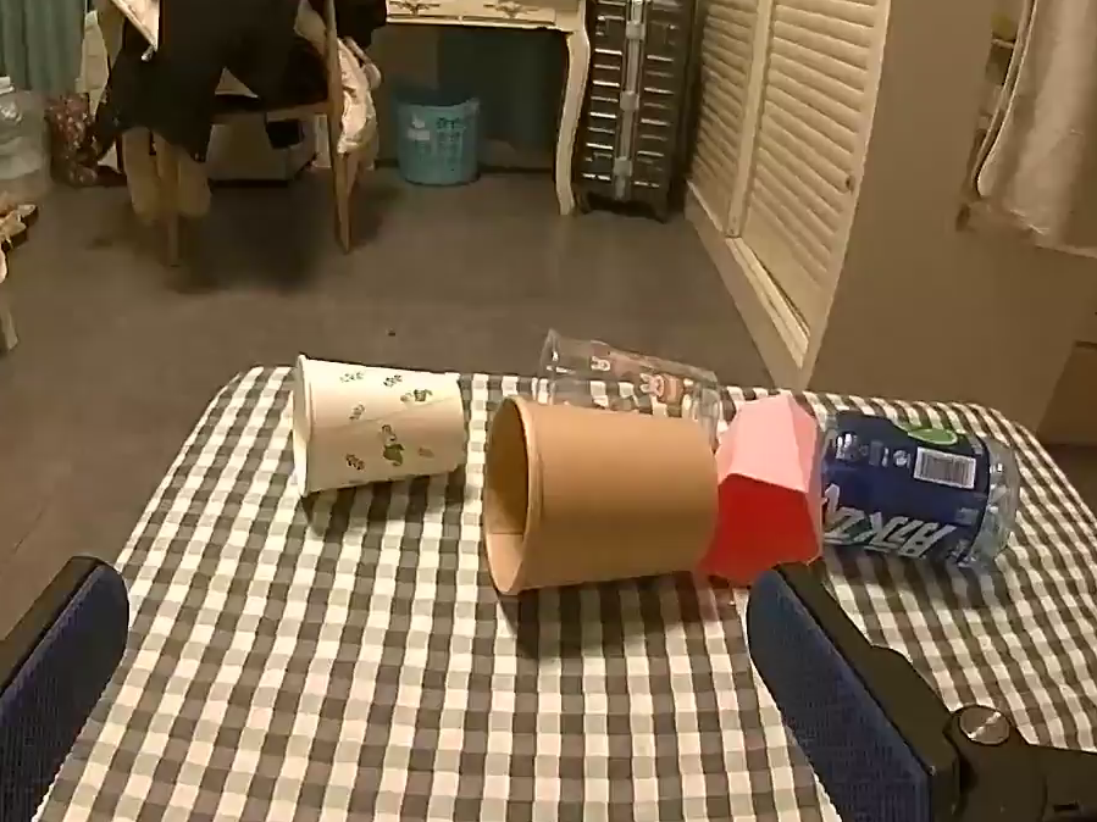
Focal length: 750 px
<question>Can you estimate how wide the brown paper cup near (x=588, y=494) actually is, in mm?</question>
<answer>roughly 73 mm</answer>
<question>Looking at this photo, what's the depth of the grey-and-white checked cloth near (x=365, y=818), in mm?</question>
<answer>Approximately 231 mm.</answer>
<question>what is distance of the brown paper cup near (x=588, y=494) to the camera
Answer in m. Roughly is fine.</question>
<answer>Looks like 0.29 m.</answer>
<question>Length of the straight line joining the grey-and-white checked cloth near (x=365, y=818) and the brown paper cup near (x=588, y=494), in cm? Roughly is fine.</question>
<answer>15 cm</answer>
